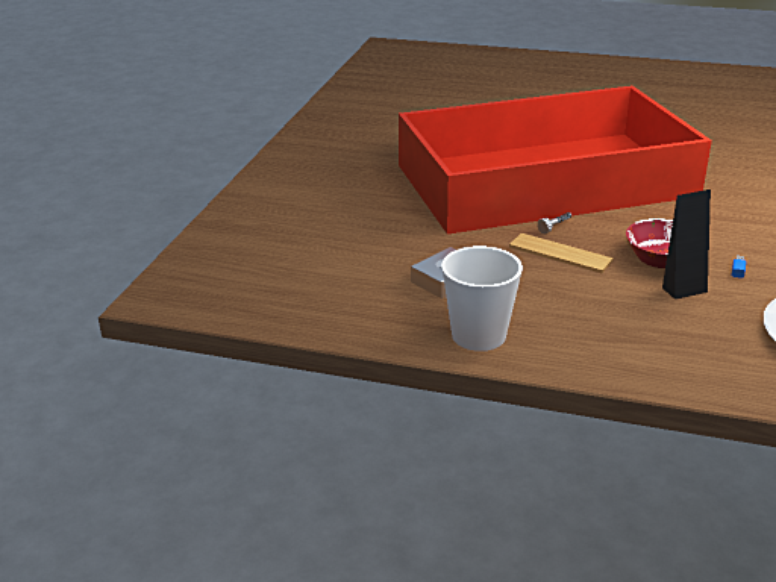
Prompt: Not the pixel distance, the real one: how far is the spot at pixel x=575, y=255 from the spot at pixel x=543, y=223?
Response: Roughly 7.0 cm

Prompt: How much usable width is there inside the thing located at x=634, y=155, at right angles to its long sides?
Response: Roughly 19.9 cm

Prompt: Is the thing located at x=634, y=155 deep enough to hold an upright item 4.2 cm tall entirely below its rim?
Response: Yep

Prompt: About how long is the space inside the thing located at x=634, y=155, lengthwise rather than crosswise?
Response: Roughly 34.3 cm

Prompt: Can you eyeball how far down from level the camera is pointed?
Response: Roughly 32 deg

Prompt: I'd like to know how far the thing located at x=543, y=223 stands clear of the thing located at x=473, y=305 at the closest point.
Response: Roughly 20.6 cm

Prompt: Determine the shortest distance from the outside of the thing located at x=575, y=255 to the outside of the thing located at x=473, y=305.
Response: Roughly 15.6 cm

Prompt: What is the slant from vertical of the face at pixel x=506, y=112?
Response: Roughly 0 deg

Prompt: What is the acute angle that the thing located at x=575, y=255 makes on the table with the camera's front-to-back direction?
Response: Roughly 57 deg

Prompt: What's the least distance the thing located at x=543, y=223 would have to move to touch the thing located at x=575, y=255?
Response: Roughly 1.7 cm

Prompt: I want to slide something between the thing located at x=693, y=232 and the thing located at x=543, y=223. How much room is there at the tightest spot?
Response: Roughly 16.6 cm

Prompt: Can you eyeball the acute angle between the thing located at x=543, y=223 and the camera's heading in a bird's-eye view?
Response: Roughly 51 deg

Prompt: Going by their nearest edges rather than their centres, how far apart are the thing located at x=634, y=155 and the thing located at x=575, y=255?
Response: Roughly 3.2 cm

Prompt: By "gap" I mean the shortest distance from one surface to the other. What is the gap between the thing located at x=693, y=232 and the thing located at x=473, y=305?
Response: Roughly 19.1 cm

